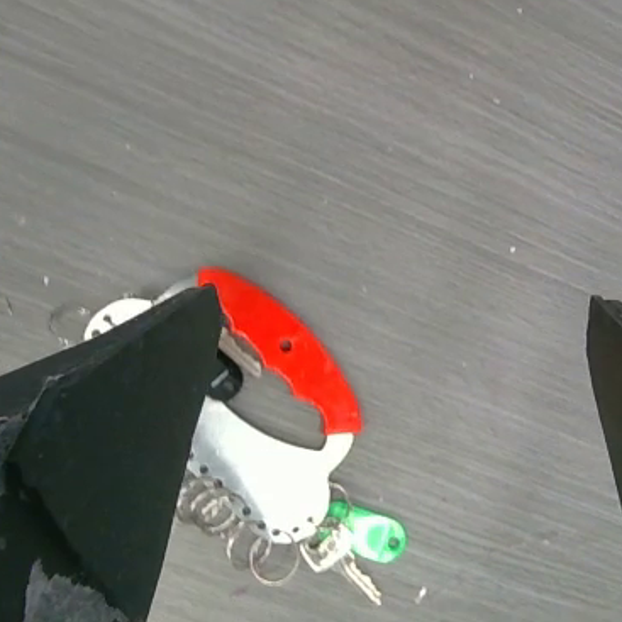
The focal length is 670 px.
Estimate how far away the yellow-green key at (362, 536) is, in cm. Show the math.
Real size ≈ 2.3 cm
Edges: (356, 556), (372, 511)
Apparent size = √((372 - 356)² + (556 - 511)²) = 48 px
Distance from the camera = focal length · real size / apparent size = 670 · 2.3 / 48 = 32.1 cm
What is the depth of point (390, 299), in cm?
36.8
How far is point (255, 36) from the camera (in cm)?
37.2
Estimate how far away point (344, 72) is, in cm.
38.2
